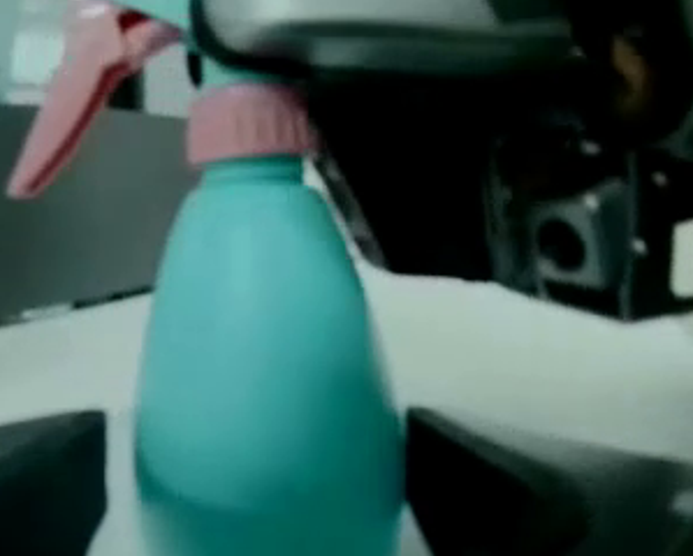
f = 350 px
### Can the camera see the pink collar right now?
yes

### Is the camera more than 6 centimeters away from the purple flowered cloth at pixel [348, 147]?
No purple flowered cloth in view, so I can't say.

